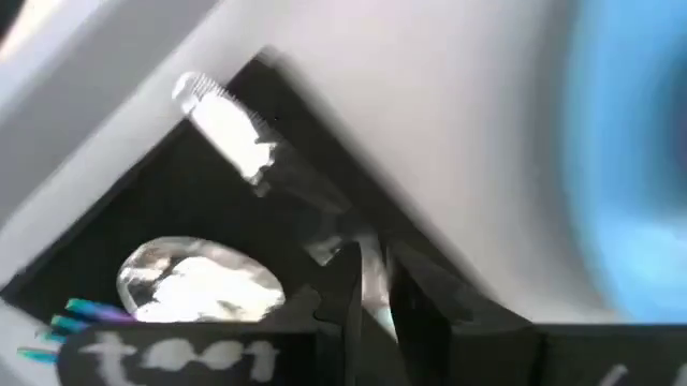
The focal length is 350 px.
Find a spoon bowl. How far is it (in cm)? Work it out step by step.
Pixel: (199, 280)
Edge pixels: (116, 280), (276, 278)
Size in the image = sqrt((276 - 116)**2 + (280 - 278)**2) = 160 px
Real size ~ 5.1 cm
Distance from the camera = focal length * real size / size in the image = 350 * 5.1 / 160 = 11.2 cm
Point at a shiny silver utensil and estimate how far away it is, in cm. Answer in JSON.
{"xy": [232, 135], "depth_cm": 11.7}
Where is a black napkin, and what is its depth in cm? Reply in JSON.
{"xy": [161, 204], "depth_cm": 11.8}
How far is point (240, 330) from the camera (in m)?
0.04
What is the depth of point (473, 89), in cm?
14.3
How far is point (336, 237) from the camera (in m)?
0.13
